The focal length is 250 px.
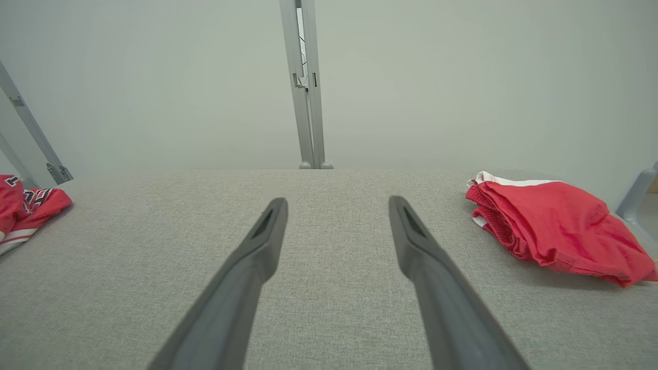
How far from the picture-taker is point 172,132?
0.81 metres

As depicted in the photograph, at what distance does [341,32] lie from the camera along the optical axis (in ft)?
2.00

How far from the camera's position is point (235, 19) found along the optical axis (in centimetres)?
62.3

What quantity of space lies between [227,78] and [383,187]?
555 millimetres

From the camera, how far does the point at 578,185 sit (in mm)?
728

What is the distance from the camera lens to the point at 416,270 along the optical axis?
0.08 metres

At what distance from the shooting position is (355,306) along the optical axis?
241mm

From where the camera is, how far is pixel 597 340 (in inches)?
7.92

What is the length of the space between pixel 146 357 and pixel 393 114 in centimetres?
68.1

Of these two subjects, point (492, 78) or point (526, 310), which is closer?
point (526, 310)

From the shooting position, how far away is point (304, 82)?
0.68m

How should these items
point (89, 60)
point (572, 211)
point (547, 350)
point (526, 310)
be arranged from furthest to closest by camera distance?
point (89, 60) > point (572, 211) > point (526, 310) > point (547, 350)

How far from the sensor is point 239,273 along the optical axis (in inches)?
2.86

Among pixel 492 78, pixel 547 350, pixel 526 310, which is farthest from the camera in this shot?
pixel 492 78

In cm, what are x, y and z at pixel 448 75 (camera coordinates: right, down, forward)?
(29.6, -27.2, 62.8)

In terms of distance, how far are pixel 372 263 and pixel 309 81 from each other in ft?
1.81

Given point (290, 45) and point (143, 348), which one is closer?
point (143, 348)

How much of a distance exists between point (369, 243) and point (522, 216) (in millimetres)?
166

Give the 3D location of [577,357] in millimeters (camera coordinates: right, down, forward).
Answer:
(200, 140, 192)

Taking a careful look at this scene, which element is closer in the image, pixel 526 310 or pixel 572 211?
pixel 526 310

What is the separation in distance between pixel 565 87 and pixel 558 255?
61.6 centimetres

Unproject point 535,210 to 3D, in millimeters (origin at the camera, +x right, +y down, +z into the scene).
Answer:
(233, 30, 282)

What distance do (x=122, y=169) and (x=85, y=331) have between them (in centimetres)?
88.1
